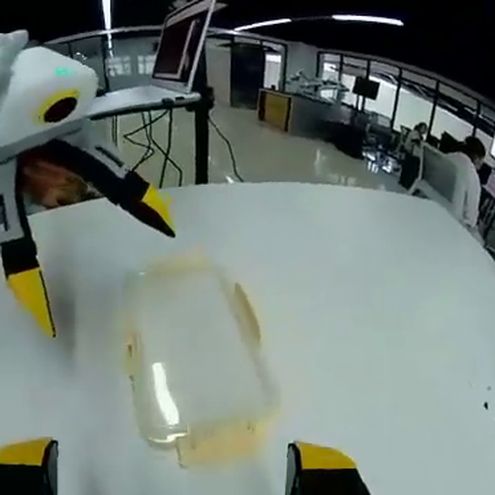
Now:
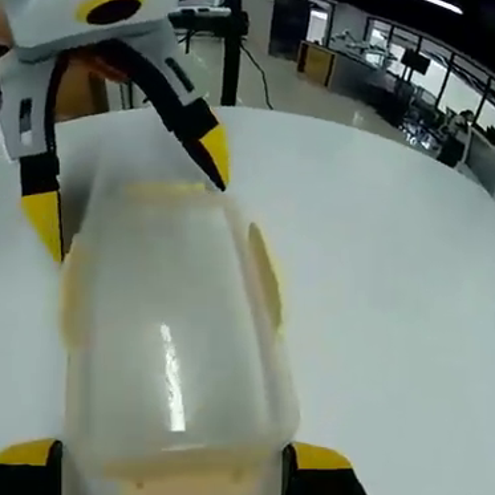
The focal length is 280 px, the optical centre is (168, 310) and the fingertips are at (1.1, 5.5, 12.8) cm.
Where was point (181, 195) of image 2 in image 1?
[180, 269]
